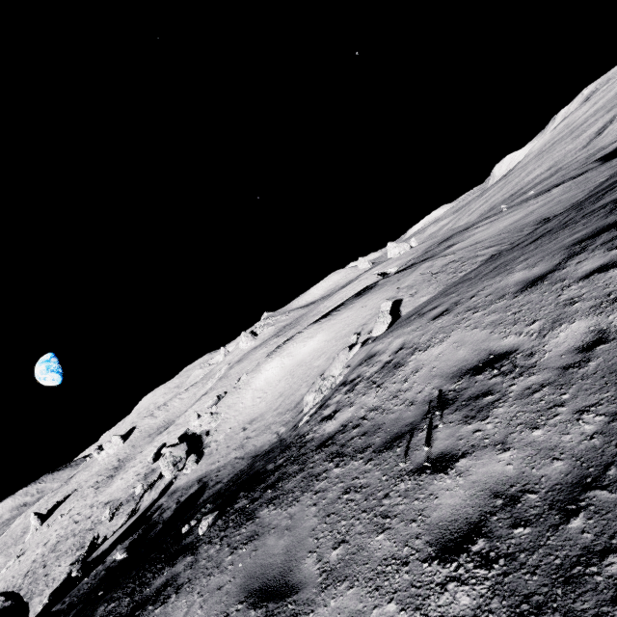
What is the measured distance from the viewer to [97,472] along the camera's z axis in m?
50.7

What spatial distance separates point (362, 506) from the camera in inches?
149

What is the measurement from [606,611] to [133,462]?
4963 centimetres

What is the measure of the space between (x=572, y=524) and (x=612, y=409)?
122cm

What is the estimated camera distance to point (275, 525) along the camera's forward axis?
4.74 m

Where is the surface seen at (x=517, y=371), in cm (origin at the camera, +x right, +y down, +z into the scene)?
(280, 85, 414)

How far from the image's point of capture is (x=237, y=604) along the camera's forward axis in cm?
365

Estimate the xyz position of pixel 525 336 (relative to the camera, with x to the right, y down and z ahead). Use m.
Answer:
(3.21, 0.42, 4.55)

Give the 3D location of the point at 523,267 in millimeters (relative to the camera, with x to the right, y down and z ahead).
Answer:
(4870, -930, 7004)

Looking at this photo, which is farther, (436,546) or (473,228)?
(473,228)

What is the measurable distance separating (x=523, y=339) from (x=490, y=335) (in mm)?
678

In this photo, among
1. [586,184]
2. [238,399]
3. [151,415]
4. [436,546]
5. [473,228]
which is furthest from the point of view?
[151,415]

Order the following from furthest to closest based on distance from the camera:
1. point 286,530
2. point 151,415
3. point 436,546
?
point 151,415 > point 286,530 > point 436,546

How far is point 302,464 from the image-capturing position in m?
6.26

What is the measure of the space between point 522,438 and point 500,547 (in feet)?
3.79

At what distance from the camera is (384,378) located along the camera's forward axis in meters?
6.91

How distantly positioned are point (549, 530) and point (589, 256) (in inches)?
207

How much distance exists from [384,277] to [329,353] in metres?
8.01

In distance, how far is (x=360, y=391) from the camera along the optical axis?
23.9 feet

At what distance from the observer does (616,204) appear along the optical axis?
23.2 ft

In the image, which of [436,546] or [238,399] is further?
[238,399]

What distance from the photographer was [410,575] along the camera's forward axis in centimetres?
258

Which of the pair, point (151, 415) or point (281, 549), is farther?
point (151, 415)
